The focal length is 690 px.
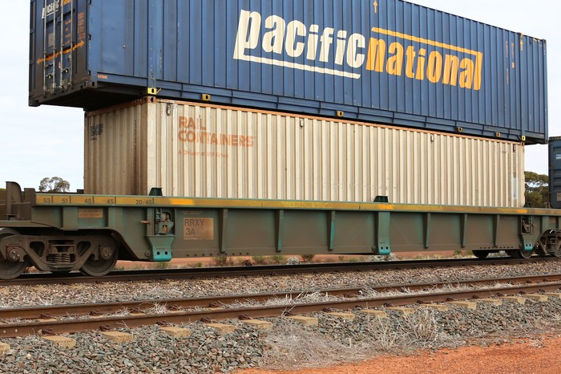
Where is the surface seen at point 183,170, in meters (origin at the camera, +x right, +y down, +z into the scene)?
(-1.63, -0.28, 11.55)

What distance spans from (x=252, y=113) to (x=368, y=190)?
3.16 metres

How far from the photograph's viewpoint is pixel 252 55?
41.6 feet

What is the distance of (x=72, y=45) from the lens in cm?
1129

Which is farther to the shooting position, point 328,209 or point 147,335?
point 328,209

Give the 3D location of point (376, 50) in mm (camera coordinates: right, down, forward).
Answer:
(1936, -2791, 14747)

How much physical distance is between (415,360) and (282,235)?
616cm

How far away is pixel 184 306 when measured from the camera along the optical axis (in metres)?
8.34

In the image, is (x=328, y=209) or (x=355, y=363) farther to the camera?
(x=328, y=209)

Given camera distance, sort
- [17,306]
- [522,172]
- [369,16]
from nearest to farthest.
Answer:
[17,306] < [369,16] < [522,172]

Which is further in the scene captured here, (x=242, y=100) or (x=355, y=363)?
(x=242, y=100)

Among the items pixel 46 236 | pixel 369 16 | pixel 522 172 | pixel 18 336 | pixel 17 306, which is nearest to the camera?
pixel 18 336

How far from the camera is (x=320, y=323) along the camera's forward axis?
24.8 feet

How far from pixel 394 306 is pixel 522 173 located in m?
10.3

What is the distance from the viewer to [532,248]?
17.5m

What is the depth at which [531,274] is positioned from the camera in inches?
543

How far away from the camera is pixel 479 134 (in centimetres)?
1678

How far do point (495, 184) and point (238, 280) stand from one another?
7951 millimetres

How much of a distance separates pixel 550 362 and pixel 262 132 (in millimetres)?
7182

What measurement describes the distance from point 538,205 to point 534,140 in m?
20.3

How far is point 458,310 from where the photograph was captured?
8.75 metres

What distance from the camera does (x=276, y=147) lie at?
503 inches

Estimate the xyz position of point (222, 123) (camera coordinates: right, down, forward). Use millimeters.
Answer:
(-1023, -1095, 12127)
